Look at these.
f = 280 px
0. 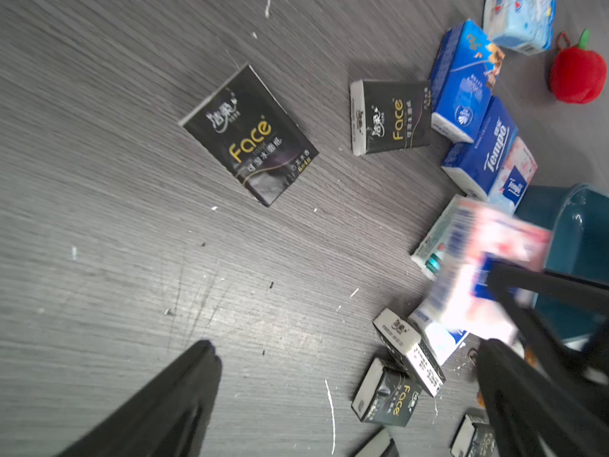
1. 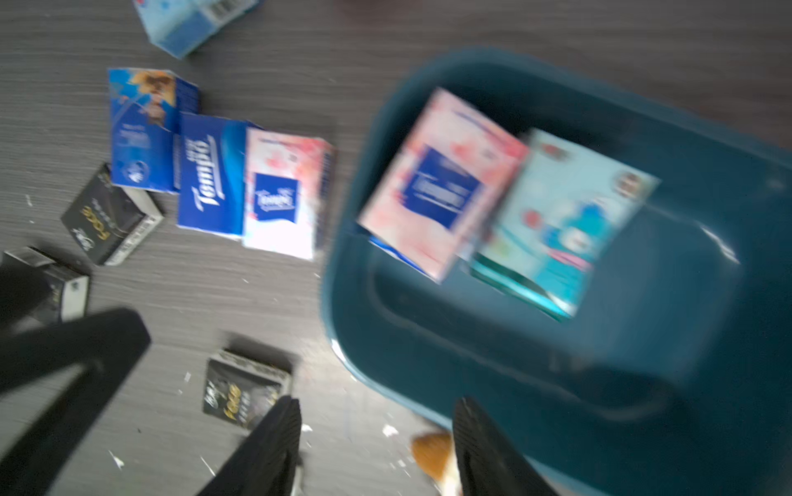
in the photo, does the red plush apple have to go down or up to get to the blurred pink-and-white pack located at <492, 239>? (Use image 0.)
Down.

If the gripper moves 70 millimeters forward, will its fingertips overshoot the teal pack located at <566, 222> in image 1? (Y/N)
Y.

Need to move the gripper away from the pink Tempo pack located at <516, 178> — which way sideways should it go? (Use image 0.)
Left.

